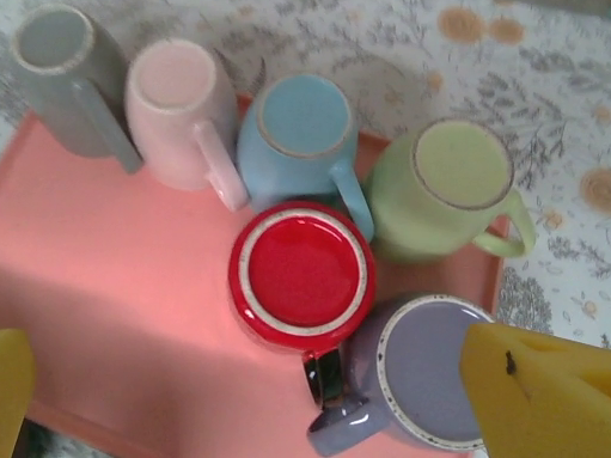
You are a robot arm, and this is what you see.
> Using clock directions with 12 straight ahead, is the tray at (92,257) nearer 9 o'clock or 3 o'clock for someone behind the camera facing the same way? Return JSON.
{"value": "9 o'clock"}
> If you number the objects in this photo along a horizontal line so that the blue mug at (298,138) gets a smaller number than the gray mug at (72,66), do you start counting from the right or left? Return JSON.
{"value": "right"}
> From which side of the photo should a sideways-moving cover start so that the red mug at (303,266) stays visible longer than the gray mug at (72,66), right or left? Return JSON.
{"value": "left"}
